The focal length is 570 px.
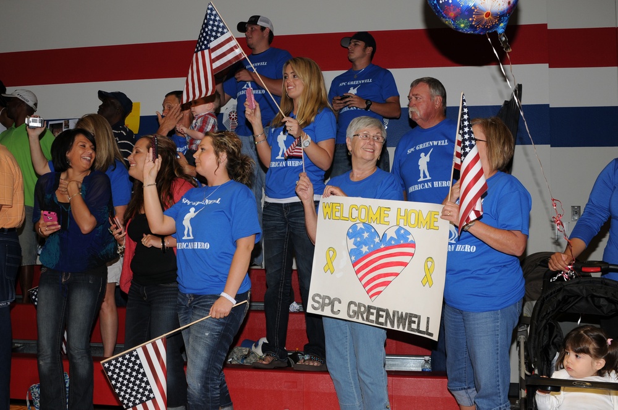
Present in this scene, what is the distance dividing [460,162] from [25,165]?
14.9 ft

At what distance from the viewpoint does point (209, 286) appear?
3342mm

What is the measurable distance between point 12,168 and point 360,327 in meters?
2.70

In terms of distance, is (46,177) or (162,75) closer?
(46,177)

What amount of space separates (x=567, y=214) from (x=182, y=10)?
15.7 ft

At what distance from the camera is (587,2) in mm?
5773

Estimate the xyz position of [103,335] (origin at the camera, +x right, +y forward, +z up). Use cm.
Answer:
(-166, 462, -106)

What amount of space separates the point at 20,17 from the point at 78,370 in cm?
511

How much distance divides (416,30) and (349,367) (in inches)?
158

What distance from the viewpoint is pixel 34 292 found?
506 cm

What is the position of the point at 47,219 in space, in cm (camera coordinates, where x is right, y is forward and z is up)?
(-184, 402, -10)

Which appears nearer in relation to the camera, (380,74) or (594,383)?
(594,383)

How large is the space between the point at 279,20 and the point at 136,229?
139 inches

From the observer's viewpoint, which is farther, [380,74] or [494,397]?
[380,74]

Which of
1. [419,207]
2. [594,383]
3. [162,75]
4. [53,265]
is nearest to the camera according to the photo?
[594,383]

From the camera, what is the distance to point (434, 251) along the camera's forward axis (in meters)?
3.24

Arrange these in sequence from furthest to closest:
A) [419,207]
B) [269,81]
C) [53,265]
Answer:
[269,81] → [53,265] → [419,207]

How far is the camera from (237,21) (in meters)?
6.48

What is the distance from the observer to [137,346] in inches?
136

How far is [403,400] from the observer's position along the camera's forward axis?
417 cm

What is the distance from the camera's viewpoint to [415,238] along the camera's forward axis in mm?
3303

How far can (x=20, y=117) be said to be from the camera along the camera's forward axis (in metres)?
6.30

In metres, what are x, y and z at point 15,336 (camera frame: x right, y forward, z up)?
(-2.82, 5.48, -1.26)
